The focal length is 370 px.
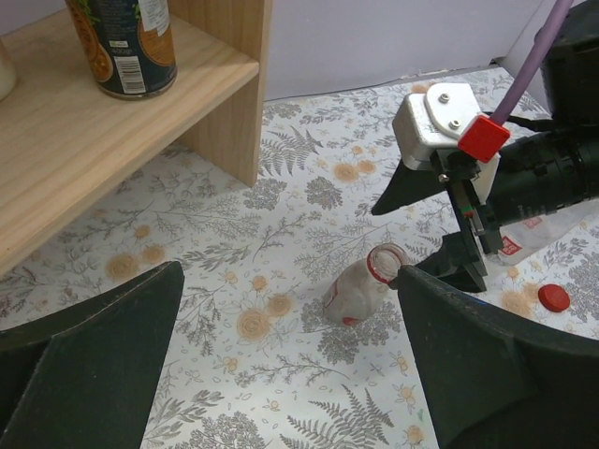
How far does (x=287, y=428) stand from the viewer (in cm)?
39.4

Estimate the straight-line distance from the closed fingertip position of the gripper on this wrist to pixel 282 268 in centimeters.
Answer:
34.5

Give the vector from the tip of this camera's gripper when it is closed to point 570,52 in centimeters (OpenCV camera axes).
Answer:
(15.3, -11.4, 4.9)

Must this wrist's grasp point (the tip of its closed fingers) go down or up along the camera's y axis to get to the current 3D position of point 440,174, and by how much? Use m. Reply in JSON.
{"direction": "up", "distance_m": 0.049}

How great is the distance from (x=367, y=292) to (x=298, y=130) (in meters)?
0.35

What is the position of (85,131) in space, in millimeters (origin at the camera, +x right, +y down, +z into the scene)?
(-168, -79, 296)

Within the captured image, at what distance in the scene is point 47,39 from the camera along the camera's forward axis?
0.35 metres

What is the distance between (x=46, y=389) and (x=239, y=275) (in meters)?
0.41

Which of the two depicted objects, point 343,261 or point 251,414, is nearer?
point 251,414

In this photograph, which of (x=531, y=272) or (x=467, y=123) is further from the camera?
(x=531, y=272)

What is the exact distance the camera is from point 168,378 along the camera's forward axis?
0.40 m

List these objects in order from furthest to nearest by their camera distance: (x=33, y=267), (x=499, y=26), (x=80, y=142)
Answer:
(x=499, y=26)
(x=33, y=267)
(x=80, y=142)

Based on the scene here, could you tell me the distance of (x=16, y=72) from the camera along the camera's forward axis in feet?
1.04

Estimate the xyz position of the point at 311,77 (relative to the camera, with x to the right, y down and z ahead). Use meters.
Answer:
(0.035, -0.279, 0.677)

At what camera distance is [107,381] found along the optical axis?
92 millimetres

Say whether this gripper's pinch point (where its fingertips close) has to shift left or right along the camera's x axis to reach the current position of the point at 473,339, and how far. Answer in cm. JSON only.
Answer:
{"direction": "right", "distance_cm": 4.5}

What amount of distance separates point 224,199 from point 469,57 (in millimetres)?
658

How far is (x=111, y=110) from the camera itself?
312mm

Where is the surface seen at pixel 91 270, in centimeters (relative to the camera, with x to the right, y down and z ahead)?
(-25.1, 5.4, 45.6)

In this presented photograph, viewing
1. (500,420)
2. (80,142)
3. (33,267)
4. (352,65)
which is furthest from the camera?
(352,65)

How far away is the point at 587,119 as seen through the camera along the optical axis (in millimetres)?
219

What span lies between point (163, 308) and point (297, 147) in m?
0.51

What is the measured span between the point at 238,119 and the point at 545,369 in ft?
1.45

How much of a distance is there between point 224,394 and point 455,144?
0.35m

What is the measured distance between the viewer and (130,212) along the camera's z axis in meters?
0.51

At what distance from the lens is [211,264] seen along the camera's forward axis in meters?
0.48

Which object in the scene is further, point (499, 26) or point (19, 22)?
point (499, 26)
